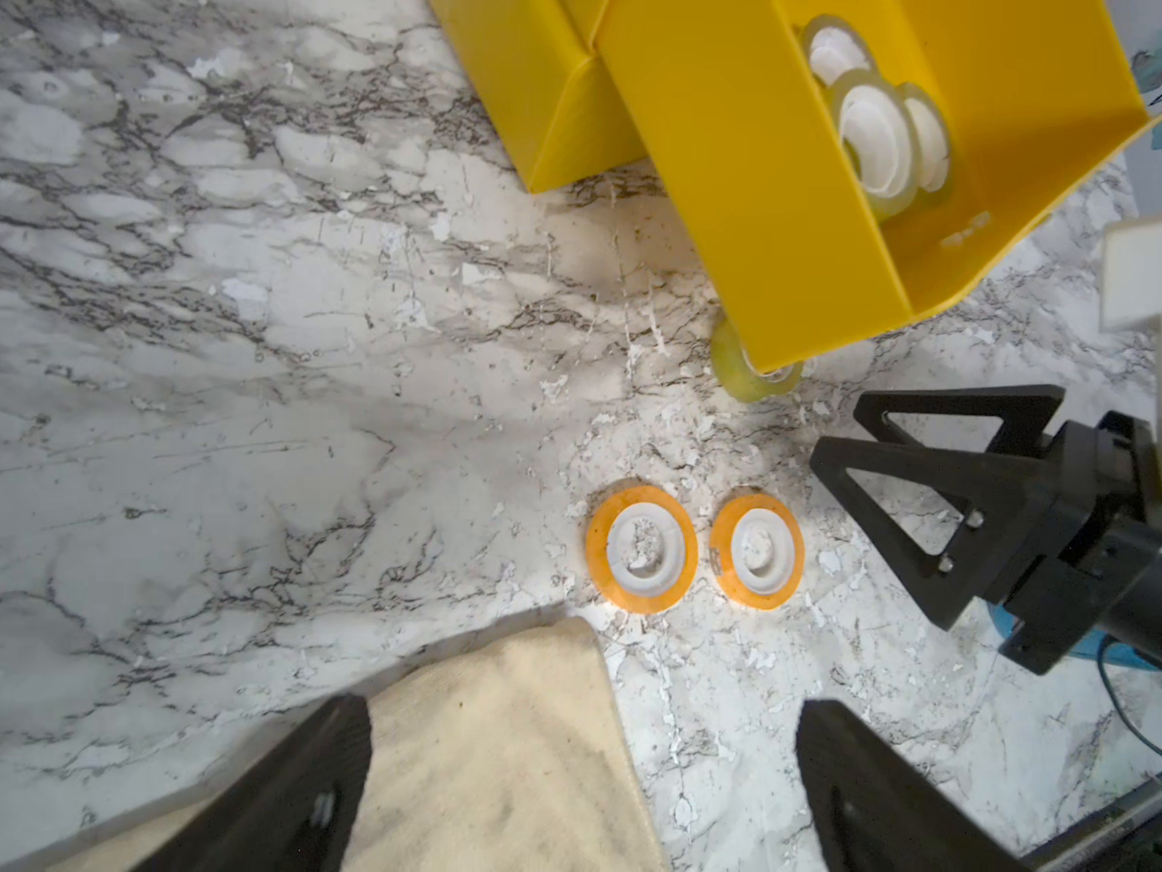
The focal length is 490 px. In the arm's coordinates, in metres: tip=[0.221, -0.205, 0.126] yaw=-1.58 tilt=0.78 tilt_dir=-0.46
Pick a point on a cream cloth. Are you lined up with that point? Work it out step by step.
Cream cloth: at (481, 754)
Where the gripper would land if lowered straight down: (472, 637)
Offset right in the image ≈ 0.004 m
Offset up in the image ≈ -0.039 m
Image right, in the arm's axes = (cos(yaw), sin(yaw)) = (cos(-1.58), sin(-1.58)) = (-0.009, -1.000)
Image up, in the arm's axes = (-sin(yaw), cos(yaw)) = (1.000, -0.009)
Move = offset right · image right + offset up · image up = 0.004 · (-0.009, -1.000) + (-0.039) · (1.000, -0.009) = (-0.039, -0.004) m
New position = tip + move = (0.221, -0.205) + (-0.039, -0.004) = (0.182, -0.209) m
Distance to move = √((-0.039)² + (-0.004)²) = 0.039 m
Lined up (within 0.02 m)? 0.039 ≥ 0.02, so no
